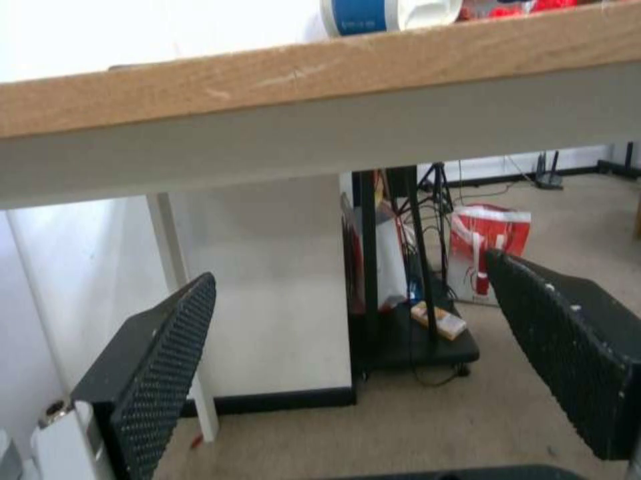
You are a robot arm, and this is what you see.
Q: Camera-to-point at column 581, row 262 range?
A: Its depth is about 161.3cm.
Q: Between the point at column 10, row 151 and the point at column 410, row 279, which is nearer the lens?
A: It's the point at column 10, row 151.
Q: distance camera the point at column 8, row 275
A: The point at column 8, row 275 sits about 80.9cm away.
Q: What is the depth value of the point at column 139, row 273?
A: The depth is 92.4cm.
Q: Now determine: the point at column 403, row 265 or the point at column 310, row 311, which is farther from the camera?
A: The point at column 403, row 265, by depth.
